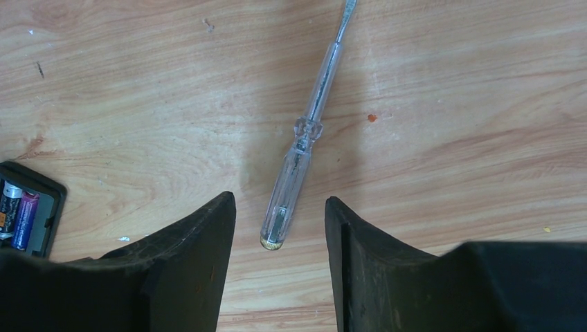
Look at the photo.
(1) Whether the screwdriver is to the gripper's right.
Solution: yes
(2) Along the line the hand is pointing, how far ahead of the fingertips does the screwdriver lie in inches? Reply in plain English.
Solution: The screwdriver lies ahead of the gripper tips, along the gripper axis, by 0.9 inches.
